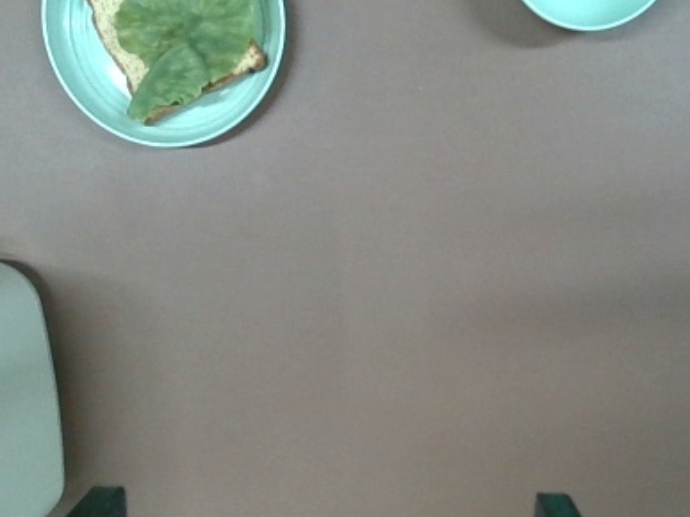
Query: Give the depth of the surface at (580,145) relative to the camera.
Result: 0.586m
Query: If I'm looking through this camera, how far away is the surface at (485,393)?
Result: 0.629m
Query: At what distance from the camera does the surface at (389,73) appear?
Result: 0.587m
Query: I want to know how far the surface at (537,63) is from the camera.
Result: 0.578m
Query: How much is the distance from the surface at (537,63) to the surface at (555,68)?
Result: 0.016m
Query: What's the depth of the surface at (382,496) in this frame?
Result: 0.653m
